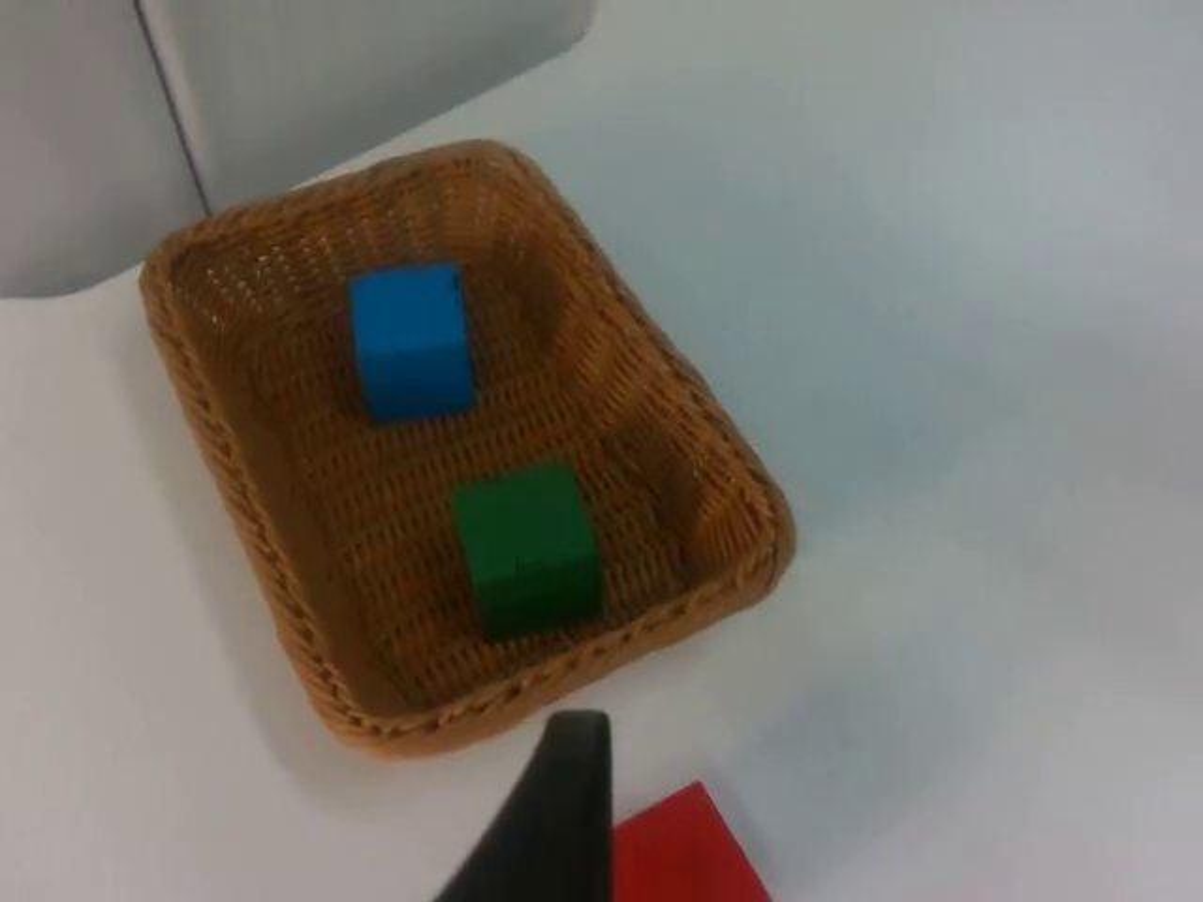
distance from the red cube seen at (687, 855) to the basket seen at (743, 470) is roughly 6.0 inches
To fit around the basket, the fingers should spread 7.7 inches.
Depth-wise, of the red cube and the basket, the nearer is the red cube.
